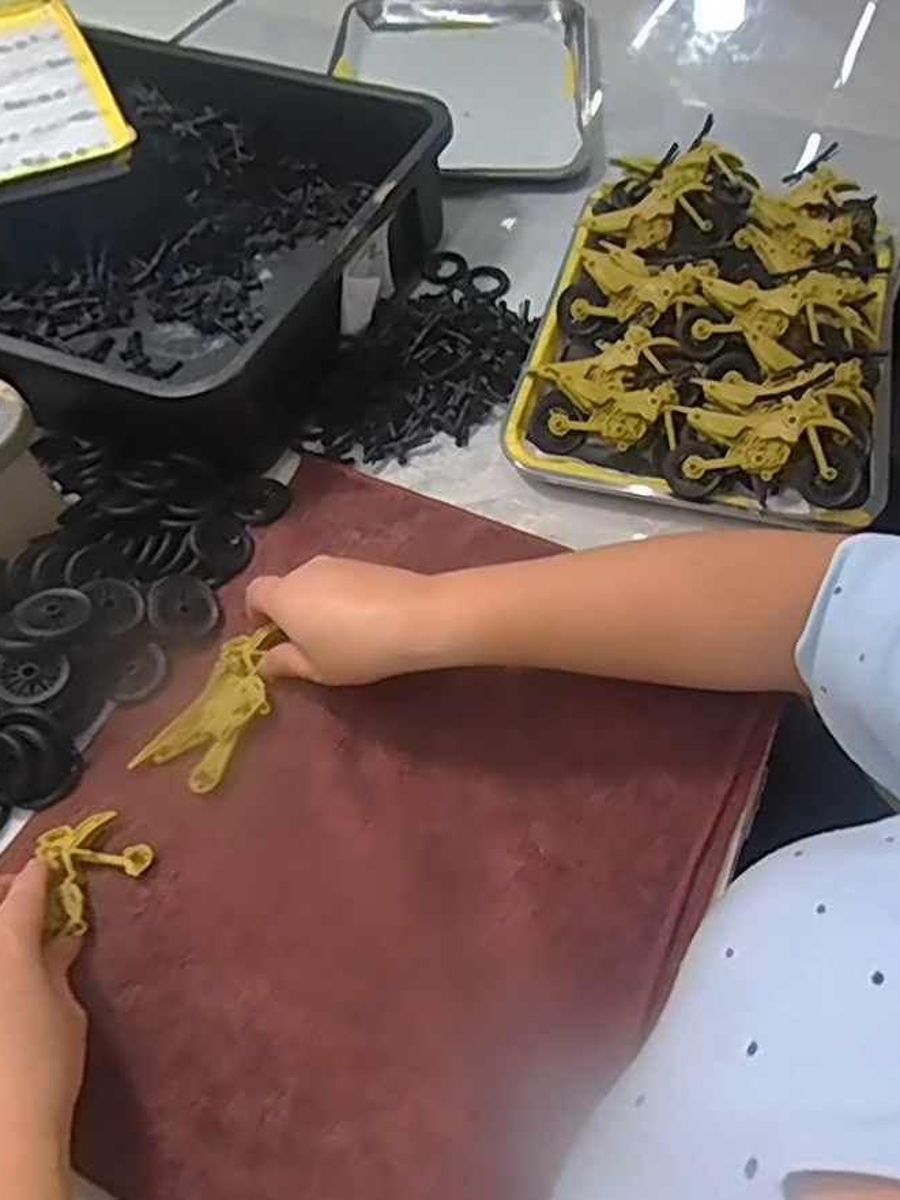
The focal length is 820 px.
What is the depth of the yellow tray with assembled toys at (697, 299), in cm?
60.0
